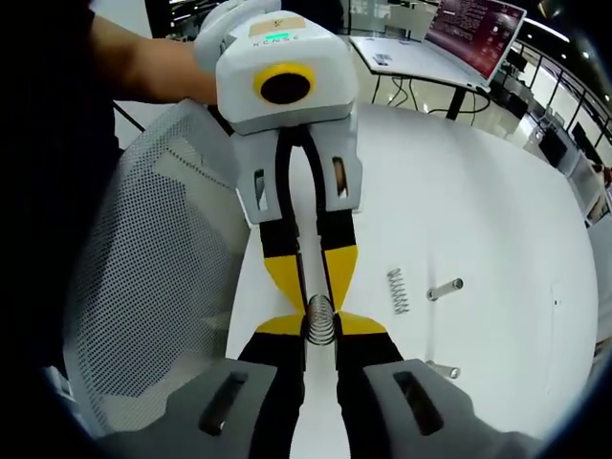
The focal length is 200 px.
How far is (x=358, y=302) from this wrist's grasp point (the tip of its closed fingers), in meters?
0.10

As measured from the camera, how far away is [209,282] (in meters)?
0.26

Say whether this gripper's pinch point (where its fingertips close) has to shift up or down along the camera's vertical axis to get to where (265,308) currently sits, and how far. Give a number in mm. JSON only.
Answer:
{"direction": "down", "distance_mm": 29}

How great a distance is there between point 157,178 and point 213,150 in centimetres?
8.8

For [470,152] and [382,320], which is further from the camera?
[470,152]

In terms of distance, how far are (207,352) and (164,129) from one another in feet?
0.96

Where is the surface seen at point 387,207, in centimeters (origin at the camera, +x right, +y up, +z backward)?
(10.1, 2.6, -26.8)

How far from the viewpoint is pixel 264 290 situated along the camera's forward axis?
220 millimetres

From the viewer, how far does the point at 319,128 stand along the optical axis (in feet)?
0.39

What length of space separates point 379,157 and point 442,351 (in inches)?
12.01

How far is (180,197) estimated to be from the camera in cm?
20.6

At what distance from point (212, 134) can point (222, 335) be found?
0.29 m

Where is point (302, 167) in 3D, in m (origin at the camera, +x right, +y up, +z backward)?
(-0.018, 0.092, -0.310)

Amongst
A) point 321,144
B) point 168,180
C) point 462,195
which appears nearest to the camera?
point 321,144

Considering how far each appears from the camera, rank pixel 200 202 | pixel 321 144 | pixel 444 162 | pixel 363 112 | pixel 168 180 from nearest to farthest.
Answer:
pixel 321 144, pixel 168 180, pixel 200 202, pixel 444 162, pixel 363 112

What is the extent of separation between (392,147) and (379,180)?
0.09m

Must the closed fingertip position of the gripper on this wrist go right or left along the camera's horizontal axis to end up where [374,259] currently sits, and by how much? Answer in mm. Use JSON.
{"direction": "right", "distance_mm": 67}

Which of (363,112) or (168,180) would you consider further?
(363,112)

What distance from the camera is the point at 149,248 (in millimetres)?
167

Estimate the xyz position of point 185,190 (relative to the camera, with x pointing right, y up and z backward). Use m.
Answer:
(-0.159, 0.044, -0.214)

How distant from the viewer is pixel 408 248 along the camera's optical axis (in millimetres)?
237

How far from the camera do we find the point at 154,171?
161 millimetres

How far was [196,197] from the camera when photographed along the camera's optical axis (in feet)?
0.76

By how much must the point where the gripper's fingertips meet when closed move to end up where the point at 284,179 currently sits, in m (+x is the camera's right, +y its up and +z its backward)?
(-0.024, 0.093, -0.005)

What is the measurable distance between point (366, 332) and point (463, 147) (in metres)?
0.46

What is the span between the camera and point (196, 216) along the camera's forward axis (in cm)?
23.6

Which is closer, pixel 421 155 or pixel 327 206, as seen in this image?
pixel 327 206
